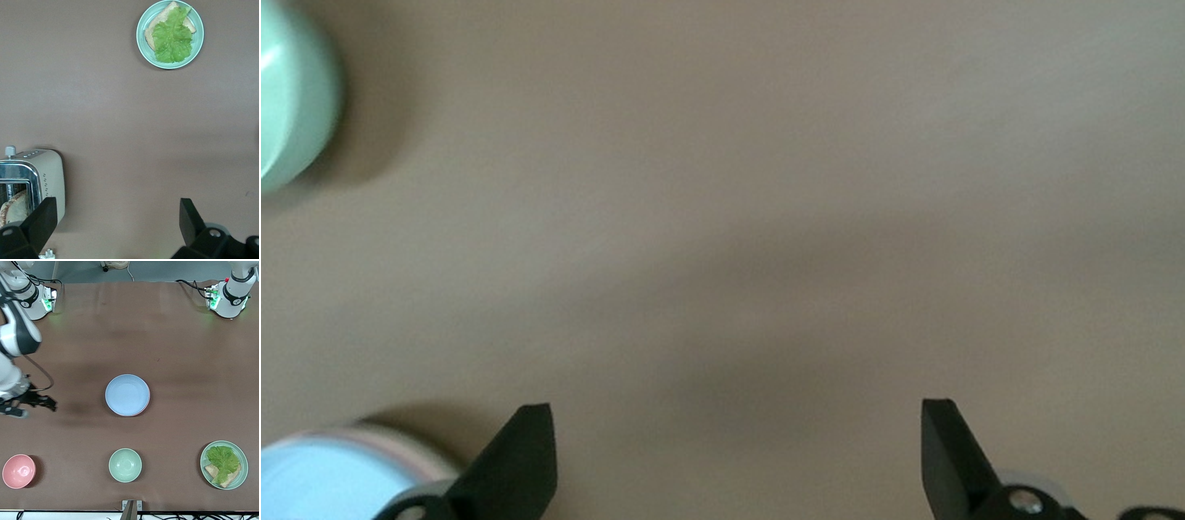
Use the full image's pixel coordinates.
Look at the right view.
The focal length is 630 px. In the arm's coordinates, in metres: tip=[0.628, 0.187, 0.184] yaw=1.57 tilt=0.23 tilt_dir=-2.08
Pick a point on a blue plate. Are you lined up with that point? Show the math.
Blue plate: pixel (325, 479)
Going straight down, the gripper lands at: (823, 291)
Offset right in the picture: about -0.285 m
Offset up in the picture: about -0.110 m
Picture right, in the arm's axes = (cos(yaw), sin(yaw)) = (cos(1.57), sin(1.57)) = (0.001, 1.000)
Picture up, in the arm's axes = (-sin(yaw), cos(yaw)) = (-1.000, 0.001)
Move = offset right * picture right + offset up * picture up = -0.285 * (0.001, 1.000) + (-0.110) * (-1.000, 0.001) = (0.110, -0.285) m
Goal = tip + move = (0.628, 0.187) + (0.110, -0.285) = (0.738, -0.098) m
Distance to move = sqrt(0.110^2 + (-0.285)^2) = 0.305 m
Lined up (within 0.02 m)? 0.305 >= 0.02, so no
